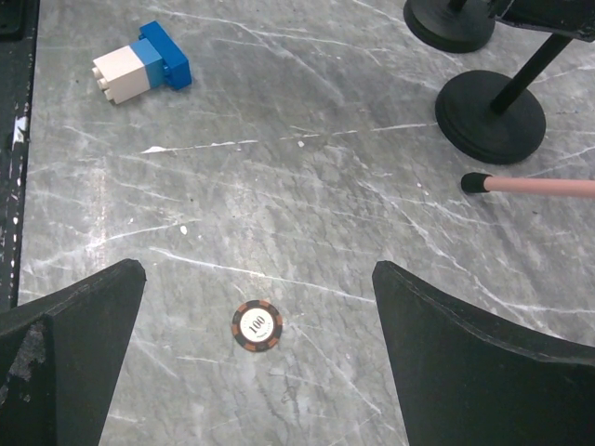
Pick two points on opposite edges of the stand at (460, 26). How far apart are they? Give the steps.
Physical span: about 10.2 cm
Opposite edges: (408, 26), (494, 26)
Span in the image = 494 - 408 = 86 px
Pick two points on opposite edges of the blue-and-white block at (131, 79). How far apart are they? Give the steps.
Physical span: about 8.4 cm
Opposite edges: (106, 97), (177, 47)
Span in the image = sqrt((177 - 106)^2 + (97 - 47)^2) = 87 px
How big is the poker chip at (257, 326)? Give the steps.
Physical span: about 4.0 cm
Opposite edges: (257, 300), (257, 351)
Span in the image = 351 - 300 = 51 px
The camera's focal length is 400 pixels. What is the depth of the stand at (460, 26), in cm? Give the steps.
Depth = focal length * physical span / span in the image = 400 * 10.2 / 86 = 47.4 cm
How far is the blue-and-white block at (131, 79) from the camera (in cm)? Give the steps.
Depth = focal length * physical span / span in the image = 400 * 8.4 / 87 = 38.6 cm
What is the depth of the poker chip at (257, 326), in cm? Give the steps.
Depth = focal length * physical span / span in the image = 400 * 4.0 / 51 = 31.4 cm
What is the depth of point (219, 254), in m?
0.345
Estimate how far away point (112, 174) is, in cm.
36.7
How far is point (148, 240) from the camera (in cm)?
34.4
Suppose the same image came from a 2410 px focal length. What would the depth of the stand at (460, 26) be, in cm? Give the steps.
Depth = focal length * physical span / span in the image = 2410 * 10.2 / 86 = 285.8 cm
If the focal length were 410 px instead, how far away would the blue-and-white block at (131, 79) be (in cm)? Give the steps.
Depth = focal length * physical span / span in the image = 410 * 8.4 / 87 = 39.6 cm
